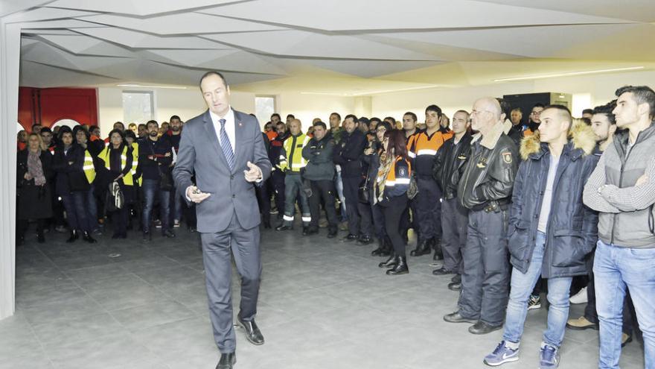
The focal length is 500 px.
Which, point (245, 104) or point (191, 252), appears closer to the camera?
point (191, 252)

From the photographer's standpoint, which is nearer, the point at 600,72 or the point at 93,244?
the point at 93,244

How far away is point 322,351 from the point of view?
3.66 metres

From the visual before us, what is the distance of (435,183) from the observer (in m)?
6.42

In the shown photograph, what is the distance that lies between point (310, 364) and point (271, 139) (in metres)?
7.27

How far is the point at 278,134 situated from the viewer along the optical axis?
957 cm

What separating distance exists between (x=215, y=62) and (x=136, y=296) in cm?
575

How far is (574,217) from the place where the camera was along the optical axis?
3156mm

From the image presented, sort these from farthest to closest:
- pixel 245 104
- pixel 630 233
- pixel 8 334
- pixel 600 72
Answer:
pixel 245 104 → pixel 600 72 → pixel 8 334 → pixel 630 233

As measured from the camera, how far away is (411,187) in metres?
5.43

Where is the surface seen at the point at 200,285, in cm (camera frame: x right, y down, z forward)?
(-137, 109, 535)

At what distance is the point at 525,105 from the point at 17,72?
12.2 meters

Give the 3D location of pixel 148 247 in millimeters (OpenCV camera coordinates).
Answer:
(-2599, 918, 7195)

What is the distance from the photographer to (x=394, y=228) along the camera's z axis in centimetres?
547

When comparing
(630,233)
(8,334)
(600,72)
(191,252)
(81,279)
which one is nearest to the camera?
(630,233)

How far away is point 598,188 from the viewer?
2943 millimetres

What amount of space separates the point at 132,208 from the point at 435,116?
6.05 meters

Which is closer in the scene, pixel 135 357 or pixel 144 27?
pixel 135 357

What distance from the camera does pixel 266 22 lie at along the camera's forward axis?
6.52m

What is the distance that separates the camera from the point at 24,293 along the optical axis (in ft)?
17.0

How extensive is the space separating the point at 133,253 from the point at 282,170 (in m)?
2.77

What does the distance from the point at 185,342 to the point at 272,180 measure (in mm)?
5447

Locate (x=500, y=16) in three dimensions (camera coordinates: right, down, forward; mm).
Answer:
(2110, -2051, 6043)
